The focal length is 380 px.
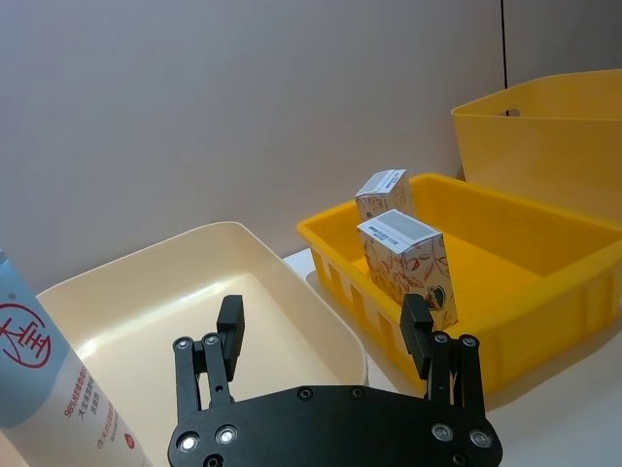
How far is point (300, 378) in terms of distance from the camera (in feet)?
1.009

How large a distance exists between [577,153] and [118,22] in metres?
0.464

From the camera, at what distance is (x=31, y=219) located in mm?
398

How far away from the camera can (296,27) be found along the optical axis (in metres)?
0.430

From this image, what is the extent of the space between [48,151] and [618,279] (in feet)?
1.646

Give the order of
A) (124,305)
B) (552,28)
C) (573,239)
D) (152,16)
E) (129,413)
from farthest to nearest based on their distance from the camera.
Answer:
(552,28), (124,305), (152,16), (129,413), (573,239)

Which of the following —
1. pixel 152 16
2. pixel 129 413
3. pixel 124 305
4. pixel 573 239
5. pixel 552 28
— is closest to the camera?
pixel 573 239

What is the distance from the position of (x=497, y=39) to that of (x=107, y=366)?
640mm

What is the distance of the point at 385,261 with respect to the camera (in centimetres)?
27.4

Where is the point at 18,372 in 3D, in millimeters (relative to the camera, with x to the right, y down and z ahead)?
(-140, 66, 182)

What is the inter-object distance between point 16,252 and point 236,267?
0.235m

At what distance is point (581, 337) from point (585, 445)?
0.079 m

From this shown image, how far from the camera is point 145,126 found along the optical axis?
0.407m

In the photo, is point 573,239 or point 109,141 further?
point 109,141

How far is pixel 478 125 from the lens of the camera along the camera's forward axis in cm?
46.0

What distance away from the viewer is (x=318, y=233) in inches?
16.47

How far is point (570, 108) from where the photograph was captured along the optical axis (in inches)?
21.42

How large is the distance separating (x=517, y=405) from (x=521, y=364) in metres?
0.026

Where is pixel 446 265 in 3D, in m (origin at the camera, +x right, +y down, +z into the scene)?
(0.095, 0.021, 0.264)

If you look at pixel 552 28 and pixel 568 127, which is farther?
pixel 552 28

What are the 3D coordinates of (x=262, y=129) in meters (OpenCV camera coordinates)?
(-0.056, -0.125, 0.453)

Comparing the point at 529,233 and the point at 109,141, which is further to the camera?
the point at 109,141

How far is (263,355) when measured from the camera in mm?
342
